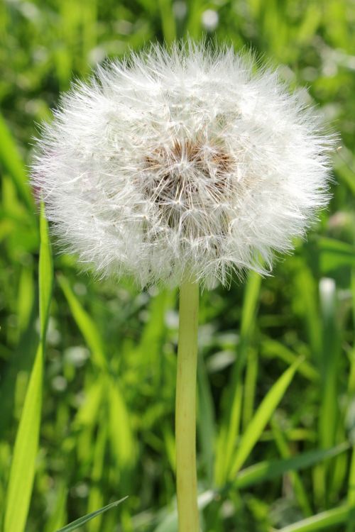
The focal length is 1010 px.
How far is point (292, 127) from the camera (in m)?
0.18
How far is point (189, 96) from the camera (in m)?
0.18
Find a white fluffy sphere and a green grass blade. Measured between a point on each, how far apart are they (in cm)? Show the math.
White fluffy sphere: at (181, 167), depth ≈ 17.4 cm
Green grass blade: at (327, 384), depth ≈ 22.5 cm
Offset in the image plane ≈ 5.4 cm
Depth offset = 22.5 − 17.4 = 5.1 cm
Total distance = √(offset in the image plane² + depth offset²) = √(5.4² + 5.1²) = 7.4 cm
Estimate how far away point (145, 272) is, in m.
0.17
